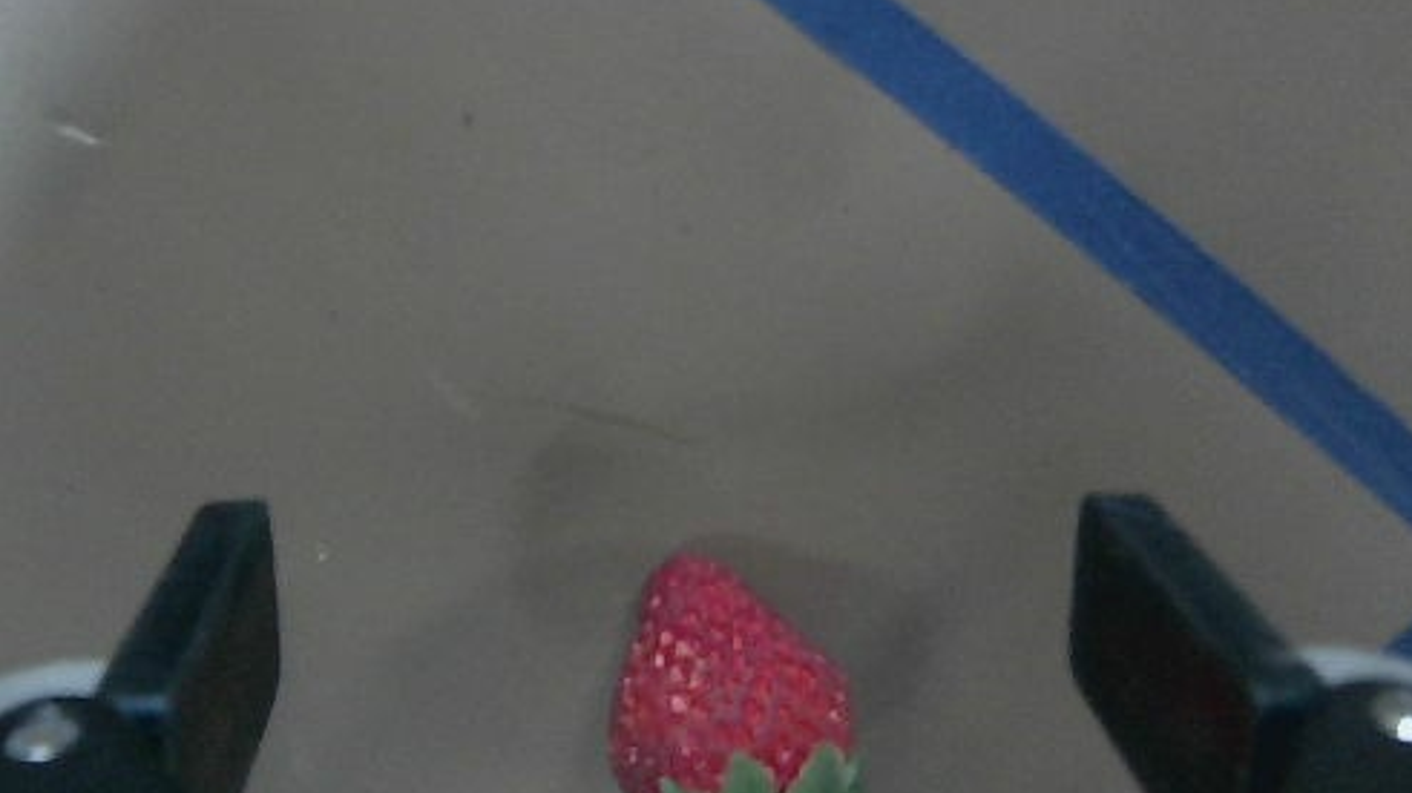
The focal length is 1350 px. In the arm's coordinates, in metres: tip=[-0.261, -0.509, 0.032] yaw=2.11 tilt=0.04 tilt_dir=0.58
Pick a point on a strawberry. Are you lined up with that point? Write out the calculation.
Strawberry: pixel (731, 748)
Where the gripper would land: (660, 453)
Offset right in the image ≈ 0.008 m
Offset up in the image ≈ -0.031 m
Image right, in the arm's axes = (cos(yaw), sin(yaw)) = (cos(2.11), sin(2.11)) = (-0.513, 0.858)
Image up, in the arm's axes = (-sin(yaw), cos(yaw)) = (-0.858, -0.513)
Move = offset right * image right + offset up * image up = 0.008 * (-0.513, 0.858) + (-0.031) * (-0.858, -0.513) = (0.022, 0.023) m
Goal = tip + move = (-0.261, -0.509) + (0.022, 0.023) = (-0.239, -0.486) m
Distance to move = sqrt(0.022^2 + 0.023^2) = 0.032 m
Lined up (within 0.02 m)? 0.032 >= 0.02, so no
